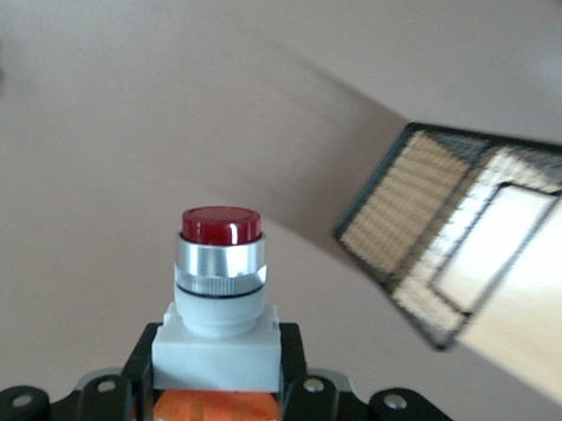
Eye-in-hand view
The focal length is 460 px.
I want to know how far the spot at pixel x=14, y=124 is from the camera. approximately 456 mm
Who's closer to the camera, the button near x=218, y=293 or the spot at pixel x=396, y=121? the button near x=218, y=293
The spot at pixel x=372, y=218 and the spot at pixel x=476, y=217: which is further from the camera? the spot at pixel x=372, y=218
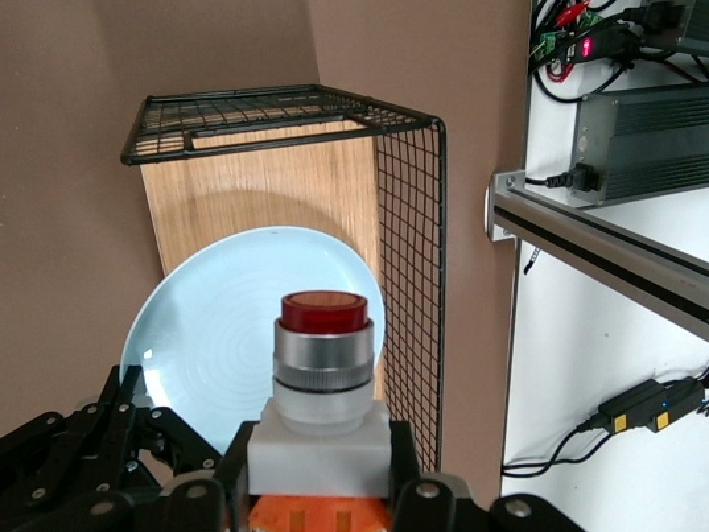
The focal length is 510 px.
I want to know how far the plate near x=215, y=335 is from the camera. approximately 323 mm
Who's closer to the camera, the spot at pixel x=350, y=118 or the button near x=322, y=368? the button near x=322, y=368
The spot at pixel x=362, y=301 and the spot at pixel x=571, y=83: which is further from the camera? the spot at pixel x=571, y=83
